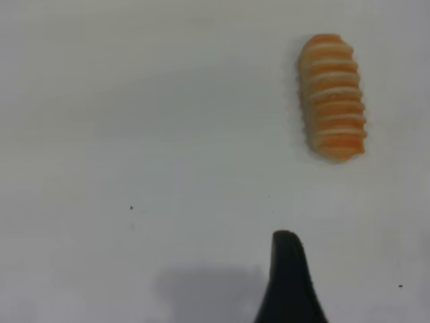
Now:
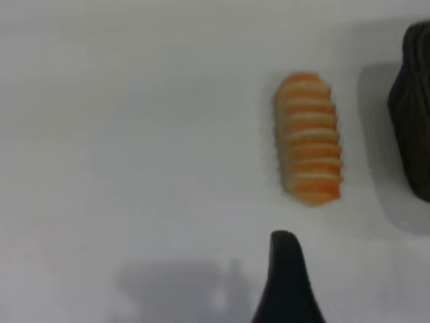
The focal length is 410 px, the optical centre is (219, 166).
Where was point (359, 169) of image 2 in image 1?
[383, 126]
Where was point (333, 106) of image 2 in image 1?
[355, 65]
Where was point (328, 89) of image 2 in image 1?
[350, 50]
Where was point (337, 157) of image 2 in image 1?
[360, 113]
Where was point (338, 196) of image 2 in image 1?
[362, 151]
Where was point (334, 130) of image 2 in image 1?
[356, 88]
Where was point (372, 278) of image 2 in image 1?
[398, 228]
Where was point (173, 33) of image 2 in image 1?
[198, 8]
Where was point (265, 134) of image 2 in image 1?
[289, 97]
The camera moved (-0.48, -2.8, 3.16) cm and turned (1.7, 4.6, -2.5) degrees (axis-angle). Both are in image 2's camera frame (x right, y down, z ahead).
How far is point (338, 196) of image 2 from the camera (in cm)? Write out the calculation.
Same point in image 1: (362, 151)
Lens distortion: small
With the camera's turn undone = (362, 151) rotated by (-1.7, -4.6, 2.5) degrees = (326, 169)
Disparity in y = 169 − 196 = -27 px
Pixels from centre = 169 − 166 = 3 px
Depth = (focal length × move down − pixels from centre × move ahead) ÷ disparity = (410 × (-2.8) − 3 × 3.16) ÷ (-27) = (-1148 − 9.48) ÷ (-27) = -1157.48 ÷ (-27) = 42.9 cm
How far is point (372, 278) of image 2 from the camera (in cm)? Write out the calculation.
Same point in image 1: (398, 228)
Lens distortion: small
With the camera's turn undone = (398, 228) rotated by (-1.7, -4.6, 2.5) degrees = (358, 245)
Disparity in y = 245 − 278 = -33 px
Pixels from centre = 245 − 166 = 79 px
Depth = (focal length × move down − pixels from centre × move ahead) ÷ disparity = (410 × (-2.8) − 79 × 3.16) ÷ (-33) = (-1148 − 249.64) ÷ (-33) = -1397.64 ÷ (-33) = 42.4 cm
